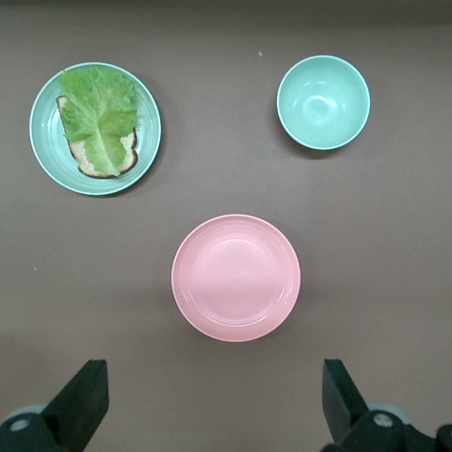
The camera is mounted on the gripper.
<question>Are the gripper fingertips closer than 90 cm to the pink plate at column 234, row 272? Reply YES or NO.</question>
<answer>YES.</answer>
